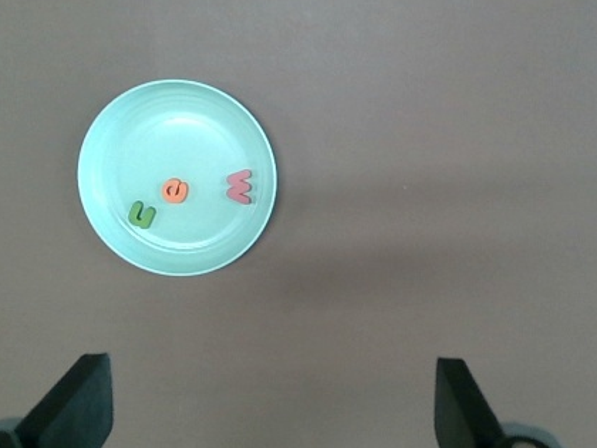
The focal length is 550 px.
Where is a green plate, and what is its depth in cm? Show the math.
Pixel: (178, 131)
Opposite edges: (77, 177), (276, 177)
Apparent span = 276 - 77 = 199 px
True span ~ 19.9 cm
Distance from the camera = focal length * true span / apparent span = 550 * 19.9 / 199 = 55.0 cm
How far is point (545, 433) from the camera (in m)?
0.596
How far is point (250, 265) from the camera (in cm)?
58.4
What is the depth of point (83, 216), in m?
0.581
